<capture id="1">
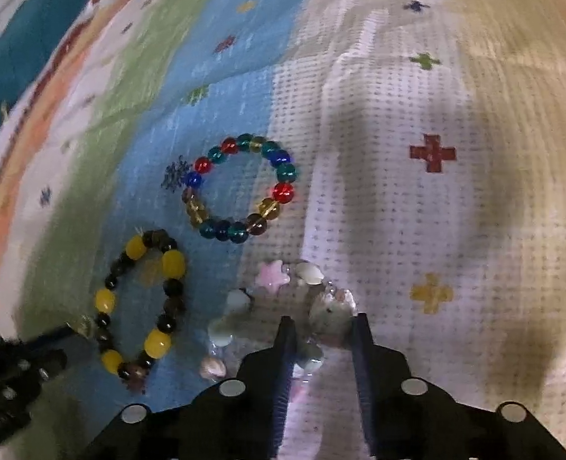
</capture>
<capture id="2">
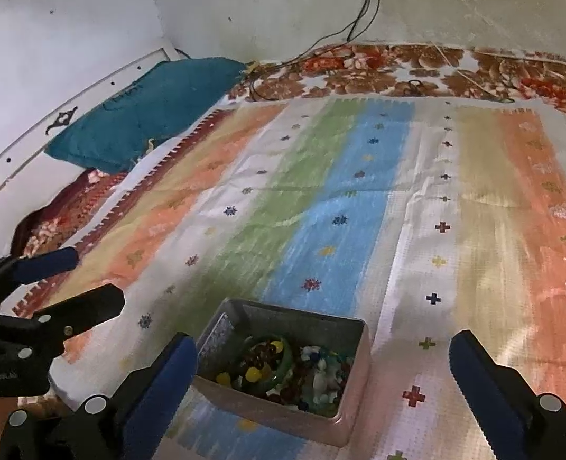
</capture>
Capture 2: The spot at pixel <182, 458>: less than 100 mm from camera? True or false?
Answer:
False
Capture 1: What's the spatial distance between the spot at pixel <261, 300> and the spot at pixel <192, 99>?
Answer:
Best guess: 148 mm.
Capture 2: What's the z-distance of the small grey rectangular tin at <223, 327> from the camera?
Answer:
Around 303 mm.
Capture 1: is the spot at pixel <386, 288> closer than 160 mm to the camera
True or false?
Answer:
True
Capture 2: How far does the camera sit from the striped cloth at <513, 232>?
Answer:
Roughly 339 mm.
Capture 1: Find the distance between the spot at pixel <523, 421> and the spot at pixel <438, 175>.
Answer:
It comes to 97 mm.
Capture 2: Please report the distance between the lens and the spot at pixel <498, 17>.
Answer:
Estimated at 662 mm.
